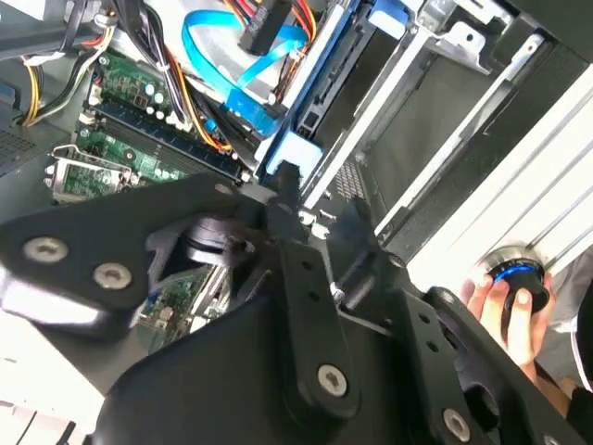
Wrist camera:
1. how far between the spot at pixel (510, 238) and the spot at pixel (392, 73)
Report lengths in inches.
12.5 inches
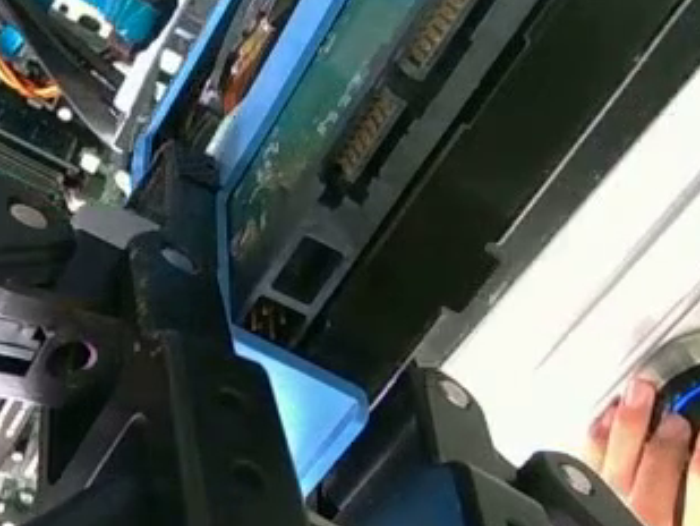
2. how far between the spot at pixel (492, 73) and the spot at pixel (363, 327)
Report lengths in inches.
1.5 inches
